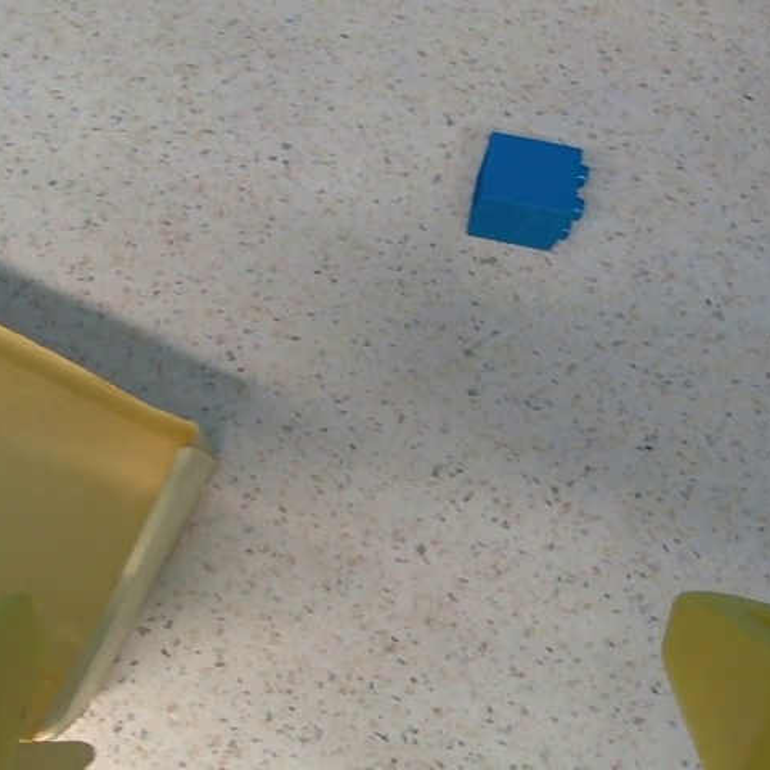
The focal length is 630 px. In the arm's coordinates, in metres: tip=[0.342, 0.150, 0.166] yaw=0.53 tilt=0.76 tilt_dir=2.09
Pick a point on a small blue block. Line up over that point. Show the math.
Small blue block: at (526, 191)
Going straight down, the gripper lands at: (348, 603)
Error right in the image ≈ 0.073 m
Error up in the image ≈ 0.156 m
Image right, in the arm's axes = (cos(yaw), sin(yaw)) = (cos(0.53), sin(0.53)) = (0.863, 0.506)
Image up, in the arm's axes = (-sin(yaw), cos(yaw)) = (-0.506, 0.863)
Move = error right · image right + error up · image up = 0.073 · (0.863, 0.506) + 0.156 · (-0.506, 0.863) = (-0.016, 0.172) m
Goal = tip + move = (0.342, 0.150) + (-0.016, 0.172) = (0.326, 0.322) m
Distance to move = √((-0.016)² + 0.172²) = 0.173 m
Lined up already (within 0.02 m)? 0.173 ≥ 0.02, so no
